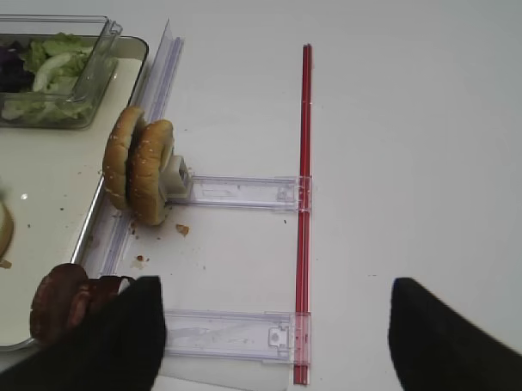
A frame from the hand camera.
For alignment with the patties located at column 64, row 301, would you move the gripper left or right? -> left
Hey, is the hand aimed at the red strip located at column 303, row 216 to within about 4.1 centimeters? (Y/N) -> N
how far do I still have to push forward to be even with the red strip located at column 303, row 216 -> roughly 25.5 centimeters
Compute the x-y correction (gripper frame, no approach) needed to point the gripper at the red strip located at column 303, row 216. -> 2.5 centimeters to the right and 8.9 centimeters down
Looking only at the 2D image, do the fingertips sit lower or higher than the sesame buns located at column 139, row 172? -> lower
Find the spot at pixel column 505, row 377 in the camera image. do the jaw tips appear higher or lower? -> higher
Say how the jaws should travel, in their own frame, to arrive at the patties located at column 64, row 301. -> 13.9 centimeters to the left, 9.5 centimeters down and 13.5 centimeters forward
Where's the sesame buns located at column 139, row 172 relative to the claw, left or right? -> left
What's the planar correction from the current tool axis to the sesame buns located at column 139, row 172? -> 10.6 centimeters to the left and 3.1 centimeters down
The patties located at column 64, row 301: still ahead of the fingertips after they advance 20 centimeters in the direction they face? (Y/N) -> N
